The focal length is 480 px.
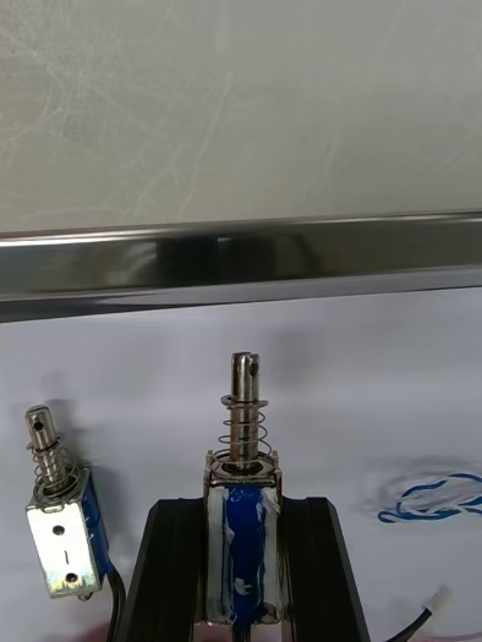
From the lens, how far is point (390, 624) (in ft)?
0.554

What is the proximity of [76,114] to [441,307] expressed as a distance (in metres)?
0.106

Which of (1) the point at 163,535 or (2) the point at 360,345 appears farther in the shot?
(2) the point at 360,345

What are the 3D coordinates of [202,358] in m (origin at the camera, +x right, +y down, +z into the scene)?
(-0.010, 0.010, 0.129)

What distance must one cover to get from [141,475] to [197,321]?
0.048m

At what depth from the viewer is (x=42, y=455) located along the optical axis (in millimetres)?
122

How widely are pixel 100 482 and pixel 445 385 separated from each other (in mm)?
102

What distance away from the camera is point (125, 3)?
0.100 m

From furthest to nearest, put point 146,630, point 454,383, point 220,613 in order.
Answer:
point 454,383 → point 220,613 → point 146,630

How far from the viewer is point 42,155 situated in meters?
0.109

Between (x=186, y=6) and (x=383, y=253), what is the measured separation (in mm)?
70

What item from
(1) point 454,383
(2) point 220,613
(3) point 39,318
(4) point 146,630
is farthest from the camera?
(1) point 454,383

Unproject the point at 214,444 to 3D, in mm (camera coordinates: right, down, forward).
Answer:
(-7, 34, 137)

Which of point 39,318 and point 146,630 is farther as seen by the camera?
point 39,318

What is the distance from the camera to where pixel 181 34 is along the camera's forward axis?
10.3 cm

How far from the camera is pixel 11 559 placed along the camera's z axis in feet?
0.467

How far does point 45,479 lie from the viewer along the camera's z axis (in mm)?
124

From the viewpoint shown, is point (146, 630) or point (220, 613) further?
point (220, 613)

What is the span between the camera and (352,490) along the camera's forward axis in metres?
0.149

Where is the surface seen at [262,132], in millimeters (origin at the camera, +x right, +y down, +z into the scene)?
(5, -45, 112)

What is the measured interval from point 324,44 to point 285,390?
0.088 m

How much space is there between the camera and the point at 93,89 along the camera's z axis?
10.5 centimetres

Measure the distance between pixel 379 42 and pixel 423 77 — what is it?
1.4 cm
